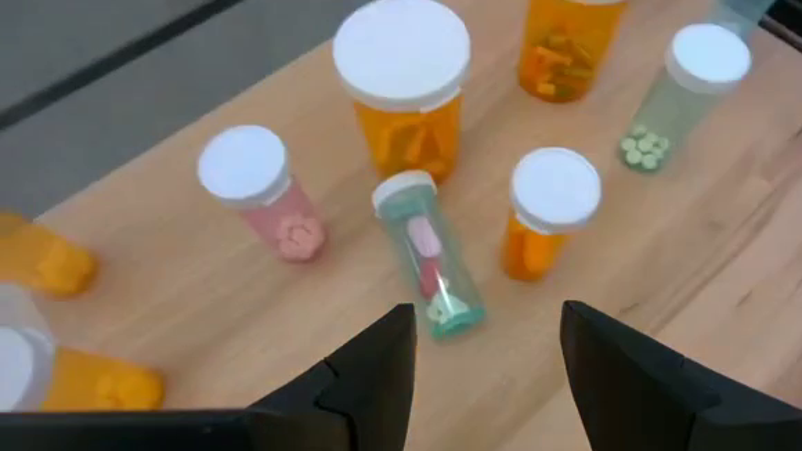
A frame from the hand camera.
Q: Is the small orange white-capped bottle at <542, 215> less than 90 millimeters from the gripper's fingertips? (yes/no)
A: Yes
